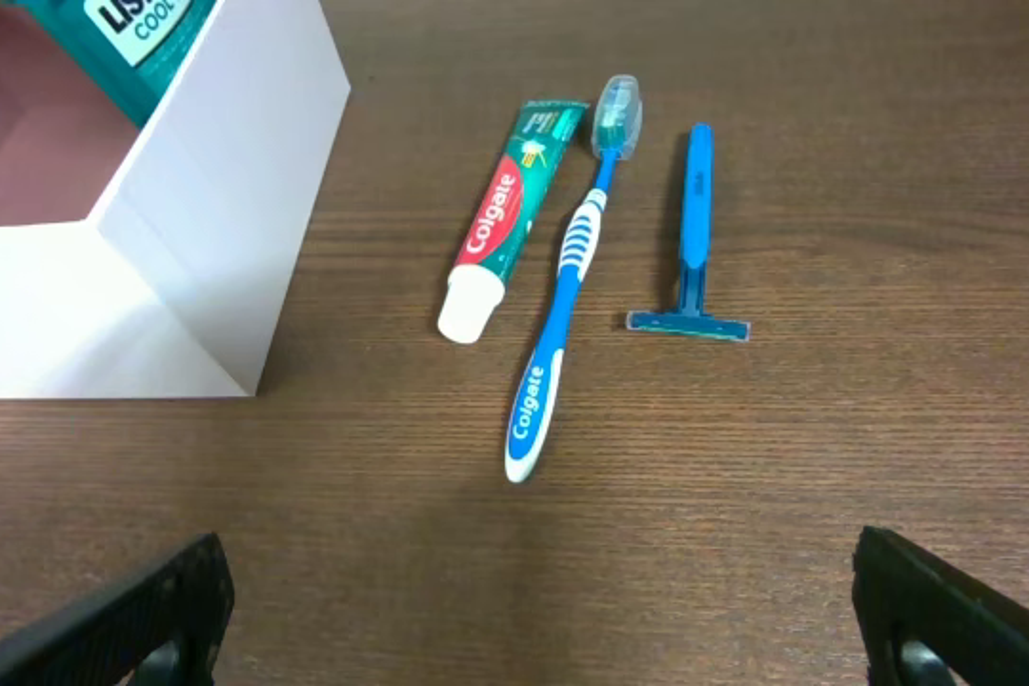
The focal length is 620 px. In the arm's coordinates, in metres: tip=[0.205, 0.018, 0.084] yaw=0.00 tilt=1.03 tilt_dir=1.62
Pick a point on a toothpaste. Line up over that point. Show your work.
Toothpaste: at (551, 117)
Spot straight below the gripper: (557, 655)
Offset right in the picture ≈ 0.003 m
Offset up in the picture ≈ 0.224 m
Picture right, in the arm's axes = (cos(yaw), sin(yaw)) = (cos(0.00), sin(0.00)) = (1.000, 0.000)
Picture up, in the arm's axes = (-sin(yaw), cos(yaw)) = (0.000, 1.000)
Move = offset right × picture right + offset up × picture up = 0.003 × (1.000, 0.000) + 0.224 × (0.000, 1.000) = (0.003, 0.224) m
Target = tip + move = (0.205, 0.018) + (0.003, 0.224) = (0.208, 0.242) m
Length of the move = √(0.003² + 0.224²) = 0.224 m
Already lined up (within 0.02 m)? 0.224 ≥ 0.02, so no
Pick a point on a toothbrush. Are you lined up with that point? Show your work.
Toothbrush: at (618, 111)
Spot straight below the gripper: (557, 655)
Offset right in the picture ≈ 0.033 m
Offset up in the picture ≈ 0.211 m
Picture right, in the arm's axes = (cos(yaw), sin(yaw)) = (cos(0.00), sin(0.00)) = (1.000, 0.000)
Picture up, in the arm's axes = (-sin(yaw), cos(yaw)) = (0.000, 1.000)
Move = offset right × picture right + offset up × picture up = 0.033 × (1.000, 0.000) + 0.211 × (0.000, 1.000) = (0.033, 0.211) m
Target = tip + move = (0.205, 0.018) + (0.033, 0.211) = (0.238, 0.229) m
Length of the move = √(0.033² + 0.211²) = 0.214 m
Lined up (within 0.02 m)? 0.214 ≥ 0.02, so no
